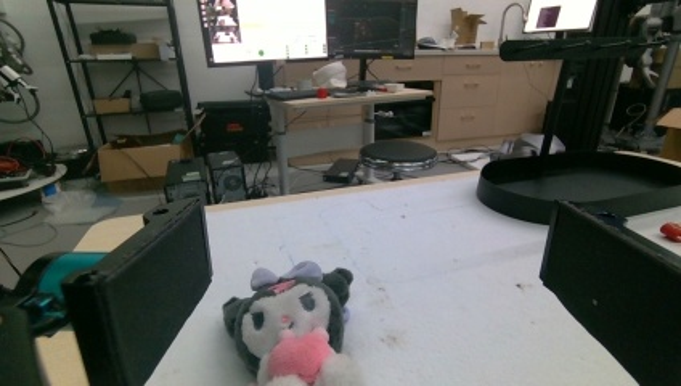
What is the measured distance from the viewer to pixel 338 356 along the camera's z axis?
158mm

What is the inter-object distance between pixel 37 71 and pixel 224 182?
1946mm

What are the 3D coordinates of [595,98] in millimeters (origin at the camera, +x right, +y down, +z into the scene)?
(1772, -653, 2410)

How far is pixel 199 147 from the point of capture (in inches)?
106.84

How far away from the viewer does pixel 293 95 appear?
1.54 m

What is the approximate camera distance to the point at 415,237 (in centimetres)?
36.7

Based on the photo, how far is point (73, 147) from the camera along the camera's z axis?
2636mm

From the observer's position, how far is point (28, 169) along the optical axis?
208.3 centimetres

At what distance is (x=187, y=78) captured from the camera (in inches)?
108.90

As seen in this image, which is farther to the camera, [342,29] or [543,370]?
[342,29]

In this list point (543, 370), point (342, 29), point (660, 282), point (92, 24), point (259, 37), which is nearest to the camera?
point (660, 282)

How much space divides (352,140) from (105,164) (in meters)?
1.56

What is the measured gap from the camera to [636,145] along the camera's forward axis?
2.90 m

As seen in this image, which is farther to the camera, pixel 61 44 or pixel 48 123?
pixel 48 123

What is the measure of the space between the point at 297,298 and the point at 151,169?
2.37 m

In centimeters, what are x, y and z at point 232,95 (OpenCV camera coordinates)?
(-90.4, -80.6, 289.4)

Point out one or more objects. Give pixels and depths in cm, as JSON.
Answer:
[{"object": "plush doll", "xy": [293, 330], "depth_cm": 18.1}]

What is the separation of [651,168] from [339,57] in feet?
5.31
